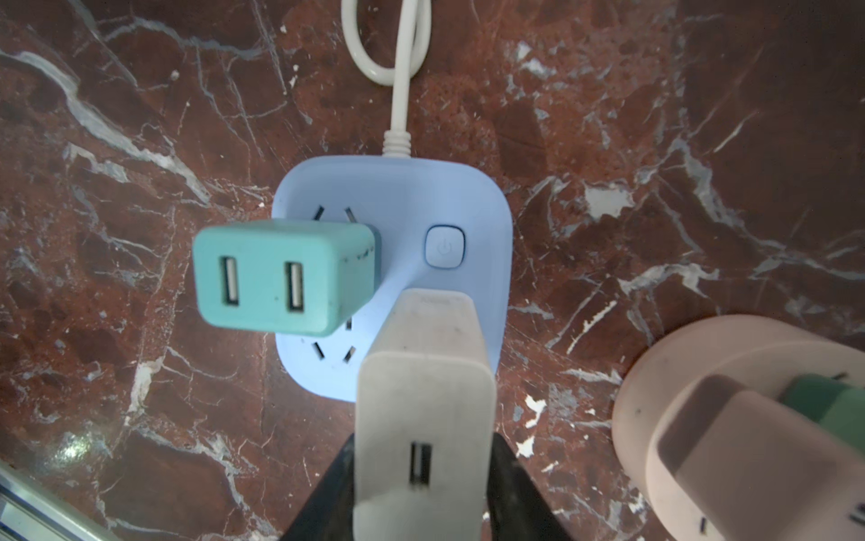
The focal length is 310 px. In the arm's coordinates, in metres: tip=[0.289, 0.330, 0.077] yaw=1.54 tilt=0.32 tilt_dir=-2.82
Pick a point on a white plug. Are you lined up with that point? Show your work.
White plug: pixel (425, 414)
Spot straight below the gripper: (417, 447)
Offset right in the image ≈ 0.004 m
Offset up in the image ≈ 0.024 m
Image right, in the arm's axes = (cos(yaw), sin(yaw)) = (cos(1.54), sin(1.54)) = (0.031, 1.000)
Image up, in the arm's axes = (-sin(yaw), cos(yaw)) = (-1.000, 0.031)
Move = offset right × image right + offset up × image up = 0.004 × (0.031, 1.000) + 0.024 × (-1.000, 0.031) = (-0.024, 0.005) m
New position = tip + move = (0.289, 0.330) + (-0.024, 0.005) = (0.265, 0.335) m
Distance to move = √((-0.024)² + 0.005²) = 0.025 m
Lined up (within 0.02 m)? 0.025 ≥ 0.02, so no
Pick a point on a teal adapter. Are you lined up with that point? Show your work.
Teal adapter: pixel (286, 277)
Spot straight below the gripper: (417, 447)
Offset right in the image ≈ -0.033 m
Offset up in the image ≈ 0.051 m
Image right, in the arm's axes = (cos(yaw), sin(yaw)) = (cos(1.54), sin(1.54)) = (0.031, 1.000)
Image up, in the arm's axes = (-sin(yaw), cos(yaw)) = (-1.000, 0.031)
Move = offset right × image right + offset up × image up = -0.033 × (0.031, 1.000) + 0.051 × (-1.000, 0.031) = (-0.052, -0.031) m
New position = tip + move = (0.289, 0.330) + (-0.052, -0.031) = (0.237, 0.299) m
Distance to move = √((-0.052)² + (-0.031)²) = 0.061 m
Lined up (within 0.02 m)? 0.061 ≥ 0.02, so no
